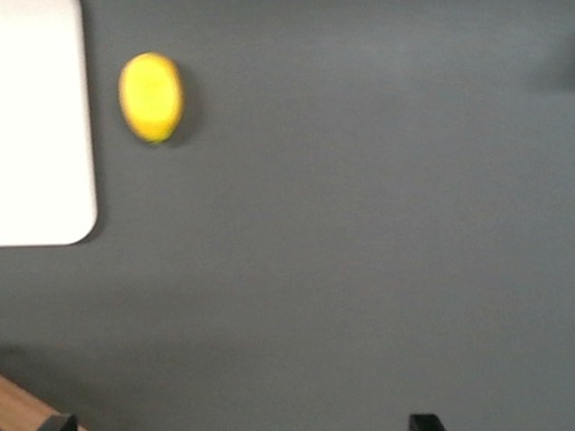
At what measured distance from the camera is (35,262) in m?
0.603

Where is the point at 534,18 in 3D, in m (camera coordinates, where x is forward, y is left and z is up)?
(0.577, -0.250, 0.200)

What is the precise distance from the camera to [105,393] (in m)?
0.630

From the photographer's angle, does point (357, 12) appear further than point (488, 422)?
No

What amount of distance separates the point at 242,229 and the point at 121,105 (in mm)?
180

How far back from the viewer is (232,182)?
595 mm

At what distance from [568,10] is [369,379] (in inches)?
17.36

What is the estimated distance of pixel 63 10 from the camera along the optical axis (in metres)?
0.561

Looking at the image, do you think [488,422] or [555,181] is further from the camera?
[488,422]

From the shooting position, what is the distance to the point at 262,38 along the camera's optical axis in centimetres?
57.3

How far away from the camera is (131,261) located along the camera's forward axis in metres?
0.606

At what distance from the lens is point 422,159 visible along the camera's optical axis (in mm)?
596

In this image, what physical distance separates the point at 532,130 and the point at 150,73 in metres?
0.394

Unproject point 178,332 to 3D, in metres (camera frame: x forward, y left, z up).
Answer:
(0.620, 0.122, -0.131)

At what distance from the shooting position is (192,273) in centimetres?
60.9

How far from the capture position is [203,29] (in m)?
0.569

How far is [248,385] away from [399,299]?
0.196m

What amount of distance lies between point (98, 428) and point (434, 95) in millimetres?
528

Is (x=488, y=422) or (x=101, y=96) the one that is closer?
(x=101, y=96)

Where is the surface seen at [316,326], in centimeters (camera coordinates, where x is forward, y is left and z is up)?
(62.2, -3.2, -12.4)

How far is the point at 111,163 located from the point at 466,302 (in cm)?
41.3
